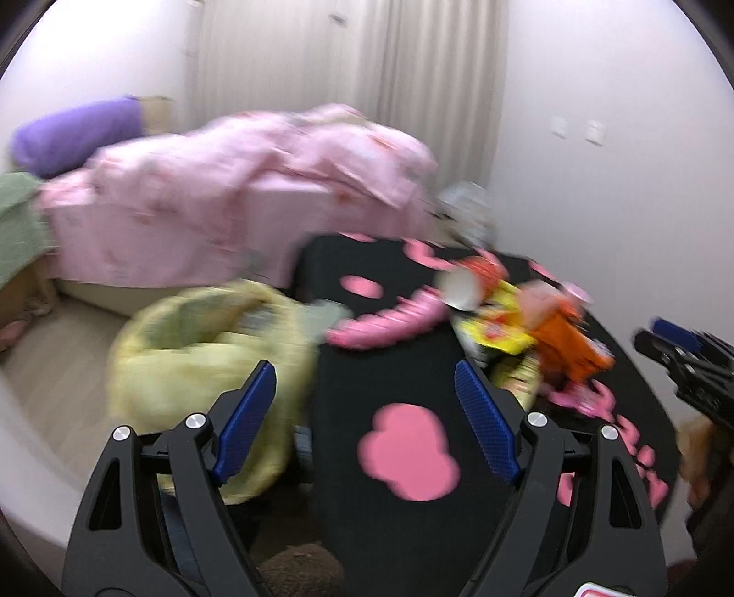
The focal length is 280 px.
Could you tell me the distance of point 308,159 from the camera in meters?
0.558

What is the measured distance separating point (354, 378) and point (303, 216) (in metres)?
0.426

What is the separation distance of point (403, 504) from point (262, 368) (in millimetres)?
145

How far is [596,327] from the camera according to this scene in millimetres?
402

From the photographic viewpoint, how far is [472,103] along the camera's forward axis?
174.3 centimetres

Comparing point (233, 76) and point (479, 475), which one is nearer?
point (479, 475)

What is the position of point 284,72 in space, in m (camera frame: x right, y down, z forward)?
(-0.654, -1.826, 1.735)

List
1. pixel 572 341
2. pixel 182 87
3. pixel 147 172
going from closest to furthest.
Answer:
pixel 572 341 → pixel 147 172 → pixel 182 87

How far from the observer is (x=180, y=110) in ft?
5.878

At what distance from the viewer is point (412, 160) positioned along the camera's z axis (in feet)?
1.890

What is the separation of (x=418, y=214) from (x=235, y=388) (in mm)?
540

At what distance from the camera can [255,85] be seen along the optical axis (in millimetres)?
1798

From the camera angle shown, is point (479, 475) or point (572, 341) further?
point (572, 341)

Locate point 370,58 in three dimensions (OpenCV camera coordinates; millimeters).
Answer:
(58, -1831, 1631)

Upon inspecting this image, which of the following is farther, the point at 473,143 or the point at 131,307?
the point at 473,143

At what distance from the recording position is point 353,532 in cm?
13.6

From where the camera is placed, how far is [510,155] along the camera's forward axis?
1.538 meters

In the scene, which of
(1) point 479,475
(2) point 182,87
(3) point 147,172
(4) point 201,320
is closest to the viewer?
(1) point 479,475

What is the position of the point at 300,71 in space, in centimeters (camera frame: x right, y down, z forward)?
(-51.2, -180.2, 173.2)

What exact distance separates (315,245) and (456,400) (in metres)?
0.332

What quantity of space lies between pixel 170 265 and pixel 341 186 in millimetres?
552

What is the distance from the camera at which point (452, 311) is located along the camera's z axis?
1.087 feet

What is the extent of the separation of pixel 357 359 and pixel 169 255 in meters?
0.696
